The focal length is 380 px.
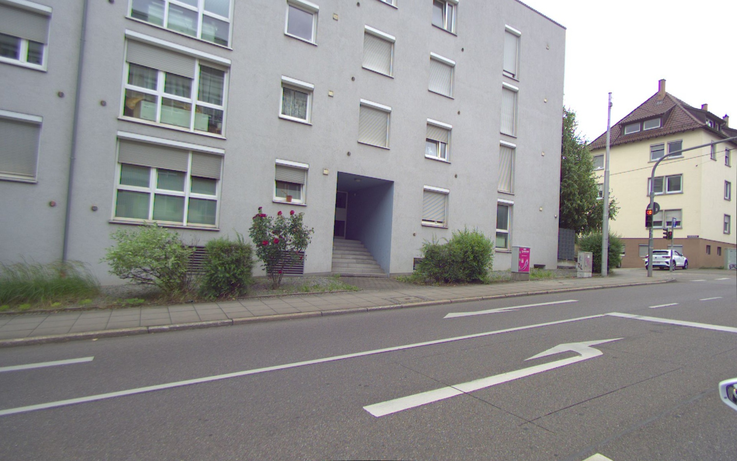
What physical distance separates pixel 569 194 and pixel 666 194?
18705mm

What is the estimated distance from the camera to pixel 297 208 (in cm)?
1298

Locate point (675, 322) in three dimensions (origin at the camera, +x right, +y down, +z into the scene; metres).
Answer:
(5.72, 1.60, 7.11)

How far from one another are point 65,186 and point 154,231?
10.4ft

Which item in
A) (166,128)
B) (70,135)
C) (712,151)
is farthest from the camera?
(712,151)

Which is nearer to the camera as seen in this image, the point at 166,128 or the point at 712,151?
the point at 166,128

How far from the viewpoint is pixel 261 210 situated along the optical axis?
12354mm

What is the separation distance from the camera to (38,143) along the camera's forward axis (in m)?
9.50

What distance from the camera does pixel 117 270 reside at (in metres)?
8.58

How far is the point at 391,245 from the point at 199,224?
23.0 feet

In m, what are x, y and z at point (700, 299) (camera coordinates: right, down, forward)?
(8.73, 1.69, 10.02)

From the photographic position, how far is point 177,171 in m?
11.4

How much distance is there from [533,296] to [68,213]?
41.8ft

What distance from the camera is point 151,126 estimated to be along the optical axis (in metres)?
10.8

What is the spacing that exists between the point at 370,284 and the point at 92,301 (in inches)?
274

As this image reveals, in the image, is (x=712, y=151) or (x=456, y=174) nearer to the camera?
(x=456, y=174)

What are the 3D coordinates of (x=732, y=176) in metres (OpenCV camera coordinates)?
(33.61, -5.06, 35.16)

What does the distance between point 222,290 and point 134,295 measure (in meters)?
1.86

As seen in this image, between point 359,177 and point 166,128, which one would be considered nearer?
point 166,128

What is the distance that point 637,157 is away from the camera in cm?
3500

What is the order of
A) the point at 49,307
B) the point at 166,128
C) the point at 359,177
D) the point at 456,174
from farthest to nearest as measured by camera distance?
the point at 456,174, the point at 359,177, the point at 166,128, the point at 49,307

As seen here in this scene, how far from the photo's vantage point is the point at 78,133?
990 centimetres

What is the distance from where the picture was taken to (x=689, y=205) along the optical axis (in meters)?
31.4
